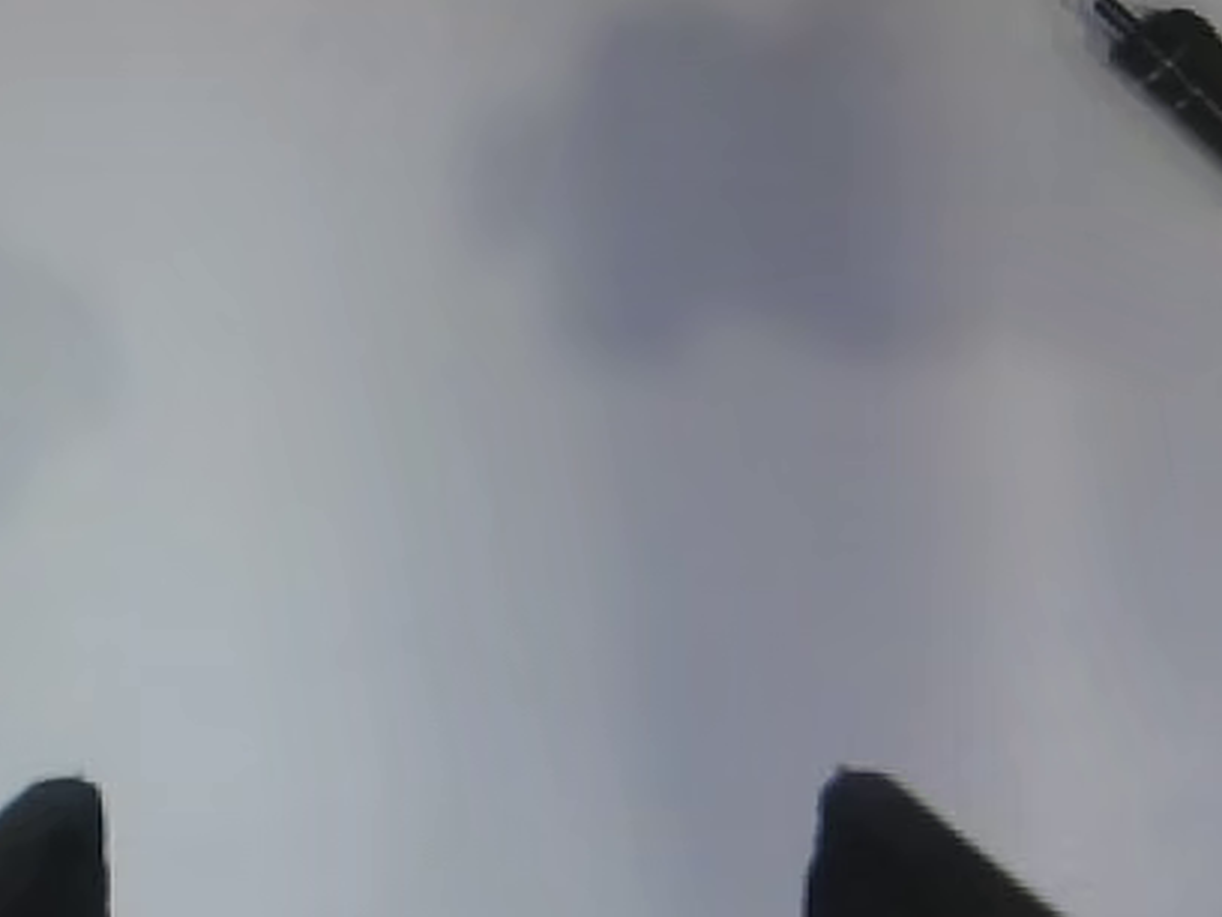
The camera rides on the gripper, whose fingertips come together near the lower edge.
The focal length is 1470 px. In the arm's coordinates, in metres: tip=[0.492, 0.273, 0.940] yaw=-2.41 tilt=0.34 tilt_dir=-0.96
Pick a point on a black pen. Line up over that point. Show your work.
Black pen: pixel (1169, 49)
Spot straight below the gripper: (406, 630)
Offset right in the picture: about 0.143 m
Offset up in the picture: about 0.112 m
Picture right, in the arm's axes = (cos(yaw), sin(yaw)) = (cos(-2.41), sin(-2.41)) = (-0.744, -0.668)
Picture up, in the arm's axes = (-sin(yaw), cos(yaw)) = (0.668, -0.744)
Move = offset right * picture right + offset up * picture up = 0.143 * (-0.744, -0.668) + 0.112 * (0.668, -0.744) = (-0.032, -0.179) m
New position = tip + move = (0.492, 0.273) + (-0.032, -0.179) = (0.460, 0.094) m
Length of the move = sqrt((-0.032)^2 + (-0.179)^2) = 0.182 m
Lined up before the move (within 0.02 m)? 0.182 >= 0.02, so no
